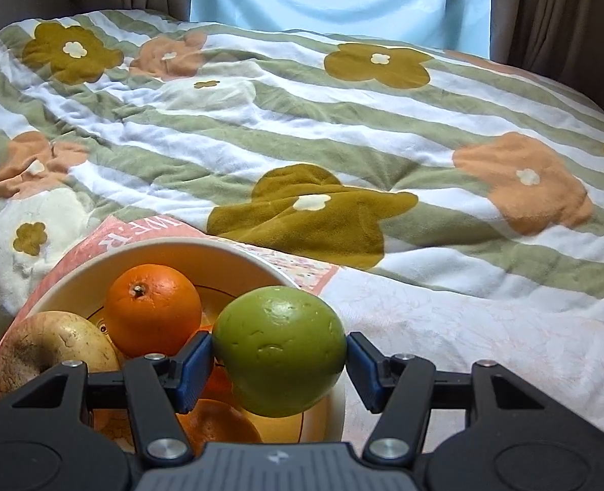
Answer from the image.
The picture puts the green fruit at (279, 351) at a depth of 11.8 cm.
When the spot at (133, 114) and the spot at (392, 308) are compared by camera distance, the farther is the spot at (133, 114).
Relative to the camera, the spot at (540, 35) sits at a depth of 91.4 cm.
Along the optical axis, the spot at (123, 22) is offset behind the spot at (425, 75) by 24.0 cm.
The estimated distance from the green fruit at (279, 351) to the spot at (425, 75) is 85.9 cm.
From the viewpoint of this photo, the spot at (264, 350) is 11.8 cm away.
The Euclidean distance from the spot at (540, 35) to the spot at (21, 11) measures 176.5 cm.
